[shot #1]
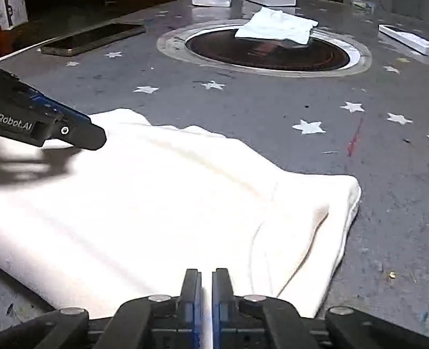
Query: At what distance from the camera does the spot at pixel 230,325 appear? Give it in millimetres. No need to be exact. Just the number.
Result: 96
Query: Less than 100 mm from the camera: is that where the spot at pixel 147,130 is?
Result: no
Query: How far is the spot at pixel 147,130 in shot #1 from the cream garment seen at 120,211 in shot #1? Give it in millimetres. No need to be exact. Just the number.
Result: 91
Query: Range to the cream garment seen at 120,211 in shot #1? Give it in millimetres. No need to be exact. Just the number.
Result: 196
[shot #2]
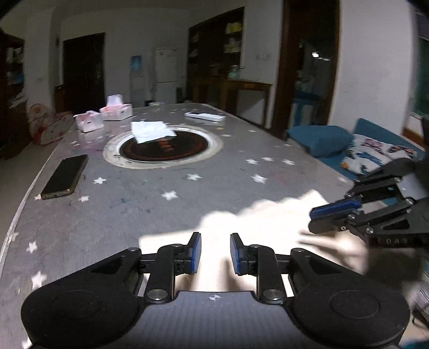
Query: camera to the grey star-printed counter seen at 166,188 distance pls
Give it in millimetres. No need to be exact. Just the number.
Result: 327
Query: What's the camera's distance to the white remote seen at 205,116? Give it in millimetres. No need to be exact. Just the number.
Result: 728
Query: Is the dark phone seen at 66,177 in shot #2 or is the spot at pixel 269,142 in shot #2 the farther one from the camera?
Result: spot at pixel 269,142 in shot #2
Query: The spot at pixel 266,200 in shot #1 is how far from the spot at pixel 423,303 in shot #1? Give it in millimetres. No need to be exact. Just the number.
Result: 101
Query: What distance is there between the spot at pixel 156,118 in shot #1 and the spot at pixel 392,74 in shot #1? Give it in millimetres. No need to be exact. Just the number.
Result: 331
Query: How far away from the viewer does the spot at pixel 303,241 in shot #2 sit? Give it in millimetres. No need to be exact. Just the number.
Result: 230
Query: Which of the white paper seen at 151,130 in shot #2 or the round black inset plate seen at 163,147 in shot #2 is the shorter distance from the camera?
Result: round black inset plate
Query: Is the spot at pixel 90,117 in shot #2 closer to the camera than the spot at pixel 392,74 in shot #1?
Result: no
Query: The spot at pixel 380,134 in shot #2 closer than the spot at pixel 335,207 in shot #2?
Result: no
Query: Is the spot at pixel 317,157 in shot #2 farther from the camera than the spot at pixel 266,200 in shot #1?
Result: yes
